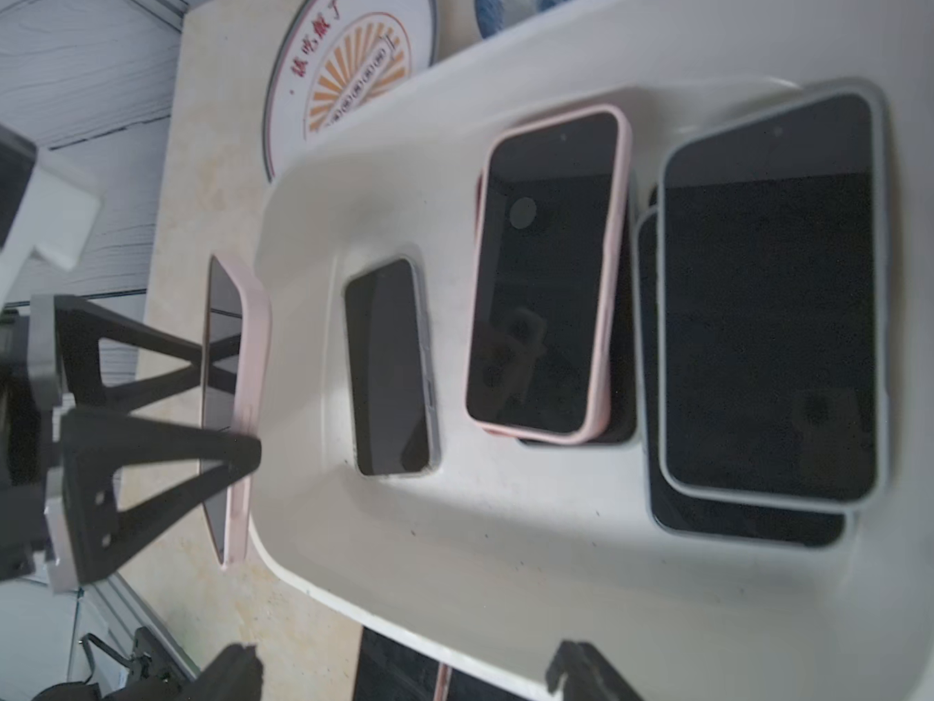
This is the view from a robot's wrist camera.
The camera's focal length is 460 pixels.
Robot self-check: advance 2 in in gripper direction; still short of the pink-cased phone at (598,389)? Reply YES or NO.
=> YES
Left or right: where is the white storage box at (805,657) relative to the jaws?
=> right
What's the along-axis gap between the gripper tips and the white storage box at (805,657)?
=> roughly 5.2 cm
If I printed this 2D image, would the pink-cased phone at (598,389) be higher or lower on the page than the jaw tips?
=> higher
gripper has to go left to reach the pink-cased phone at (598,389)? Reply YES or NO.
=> NO
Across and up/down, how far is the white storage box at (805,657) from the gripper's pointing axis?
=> right: 15.0 cm, down: 7.9 cm
